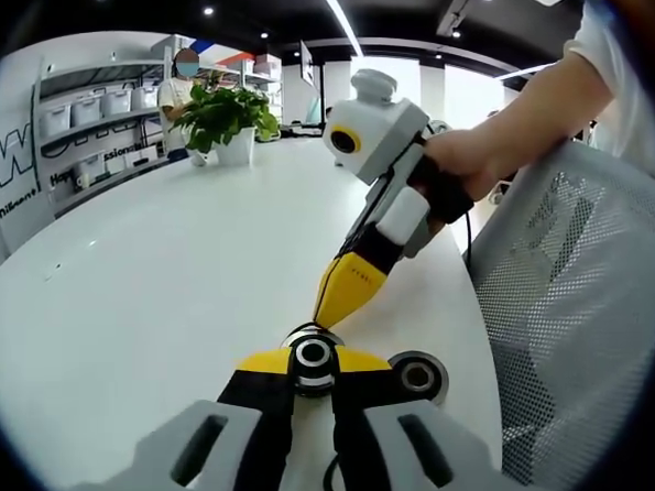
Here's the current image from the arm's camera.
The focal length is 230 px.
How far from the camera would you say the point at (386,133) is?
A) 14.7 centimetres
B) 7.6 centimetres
A
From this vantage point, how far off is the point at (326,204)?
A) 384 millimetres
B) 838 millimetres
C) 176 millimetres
A
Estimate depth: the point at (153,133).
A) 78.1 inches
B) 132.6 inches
A
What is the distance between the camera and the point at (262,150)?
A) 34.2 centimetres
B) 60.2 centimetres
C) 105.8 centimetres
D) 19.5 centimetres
C
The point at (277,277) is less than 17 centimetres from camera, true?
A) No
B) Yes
A
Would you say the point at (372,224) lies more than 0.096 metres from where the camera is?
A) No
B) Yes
B
